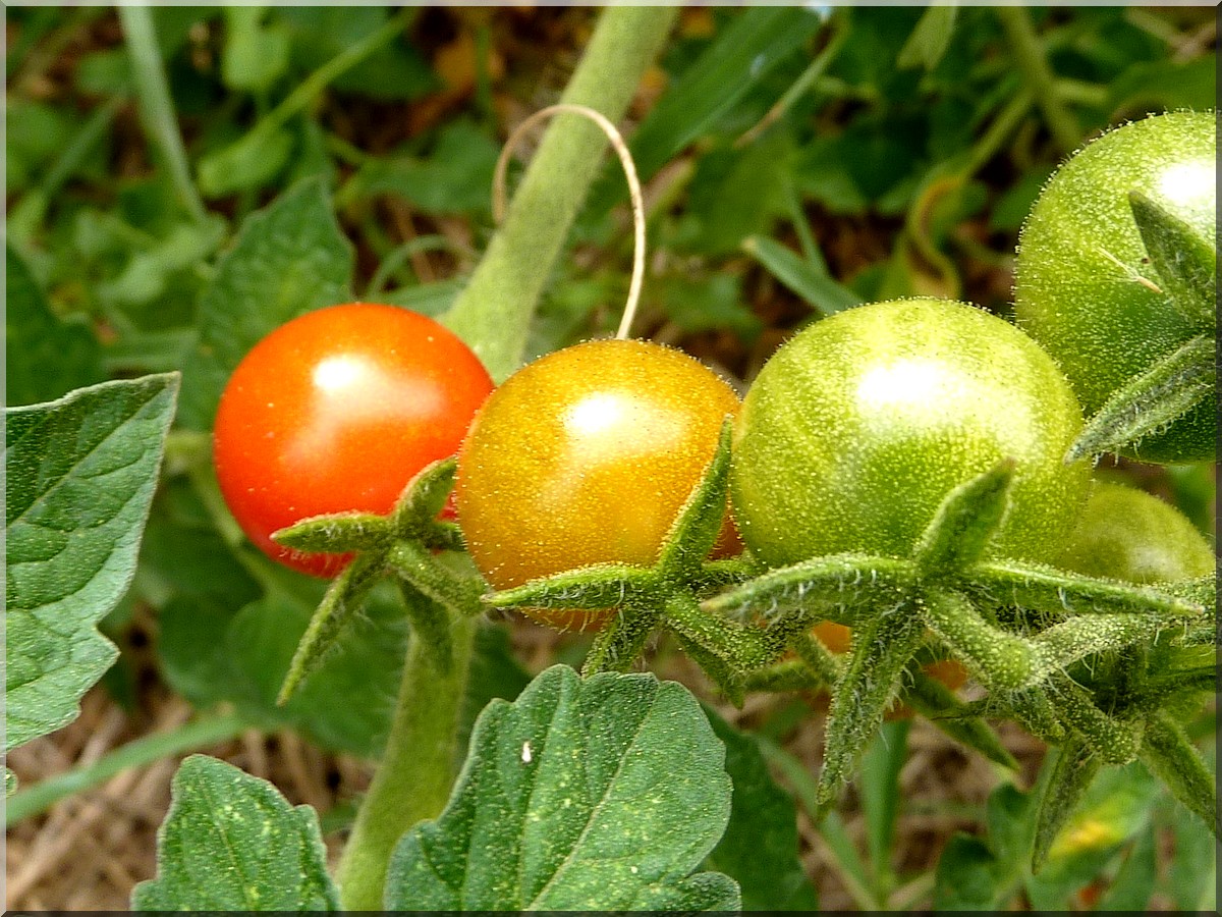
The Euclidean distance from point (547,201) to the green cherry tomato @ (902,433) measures 3.4 inches.
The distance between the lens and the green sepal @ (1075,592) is 5.2 inches.
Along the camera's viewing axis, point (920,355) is 5.6 inches out.
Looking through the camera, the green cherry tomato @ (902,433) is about 5.4 inches away.
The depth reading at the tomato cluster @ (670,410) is 6.1 inches.
